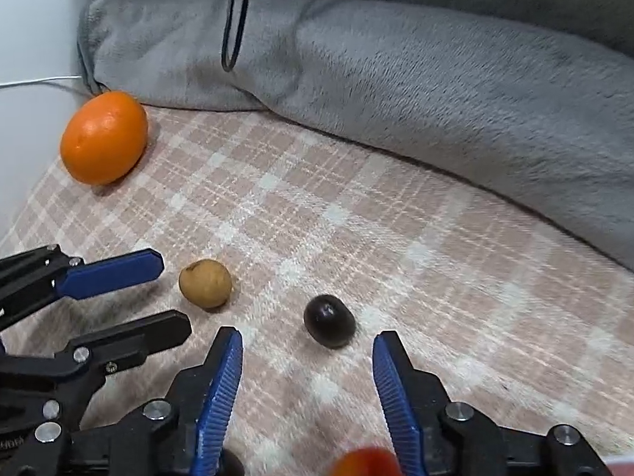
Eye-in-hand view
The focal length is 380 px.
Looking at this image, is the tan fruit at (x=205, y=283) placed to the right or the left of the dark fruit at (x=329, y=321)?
left
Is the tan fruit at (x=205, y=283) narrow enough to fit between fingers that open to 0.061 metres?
yes
